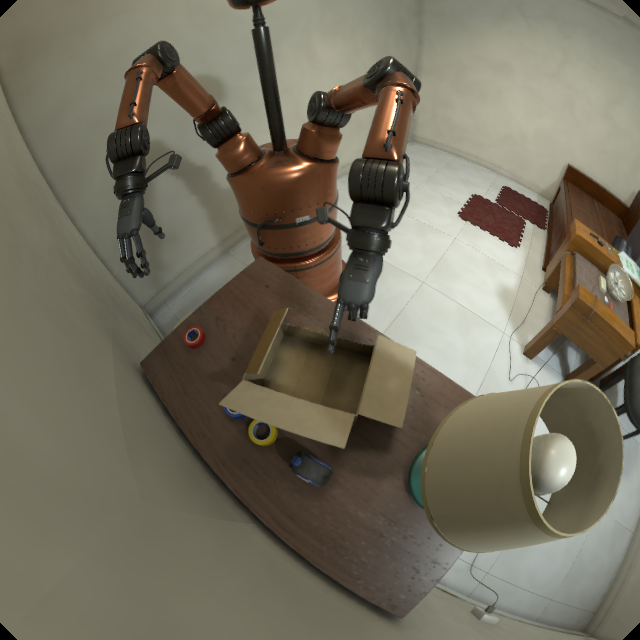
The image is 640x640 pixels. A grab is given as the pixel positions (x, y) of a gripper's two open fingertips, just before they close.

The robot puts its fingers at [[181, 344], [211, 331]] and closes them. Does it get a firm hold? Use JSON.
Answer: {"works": true}

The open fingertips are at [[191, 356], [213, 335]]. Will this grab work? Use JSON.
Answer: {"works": false, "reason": "slips"}

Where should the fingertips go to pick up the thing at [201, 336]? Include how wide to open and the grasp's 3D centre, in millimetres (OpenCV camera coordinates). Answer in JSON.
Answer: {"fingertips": [[185, 349], [206, 328]], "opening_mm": 72, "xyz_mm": [-292, 45, 577]}

